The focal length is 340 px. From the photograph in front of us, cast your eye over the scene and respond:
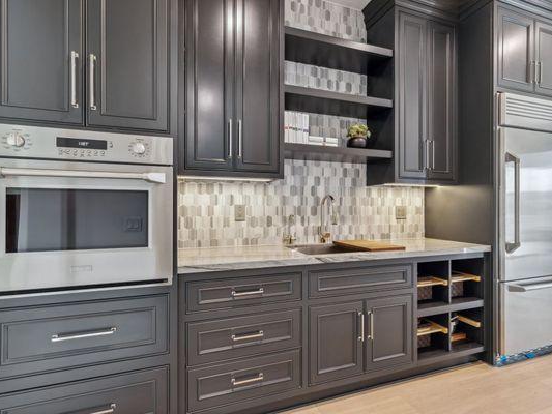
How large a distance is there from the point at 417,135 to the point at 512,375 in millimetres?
1902

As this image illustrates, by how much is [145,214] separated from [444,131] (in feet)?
7.90

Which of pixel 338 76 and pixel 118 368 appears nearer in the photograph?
pixel 118 368

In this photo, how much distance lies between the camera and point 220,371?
6.04 ft

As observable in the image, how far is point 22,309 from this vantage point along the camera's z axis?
4.74ft

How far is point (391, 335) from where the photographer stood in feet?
7.54

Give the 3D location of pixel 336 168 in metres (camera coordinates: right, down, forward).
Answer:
(0.50, -0.32, 2.84)

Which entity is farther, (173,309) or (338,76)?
(338,76)

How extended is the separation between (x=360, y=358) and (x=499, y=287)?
1.27m

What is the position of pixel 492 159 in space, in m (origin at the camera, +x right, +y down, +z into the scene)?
(1.62, -0.35, 2.58)

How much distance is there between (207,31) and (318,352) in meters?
2.04

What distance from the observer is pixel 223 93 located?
2.08m

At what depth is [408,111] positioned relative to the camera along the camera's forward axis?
2666 millimetres

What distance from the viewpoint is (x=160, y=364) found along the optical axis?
168 centimetres

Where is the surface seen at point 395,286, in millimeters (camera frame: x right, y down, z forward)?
(797, 530, 2299)

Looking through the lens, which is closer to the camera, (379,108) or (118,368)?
(118,368)

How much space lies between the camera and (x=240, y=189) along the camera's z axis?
2.53m

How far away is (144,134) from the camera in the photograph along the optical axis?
166 cm

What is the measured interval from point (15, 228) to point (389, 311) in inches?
83.7

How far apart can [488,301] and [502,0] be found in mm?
2300

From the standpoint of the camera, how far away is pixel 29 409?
1458 millimetres
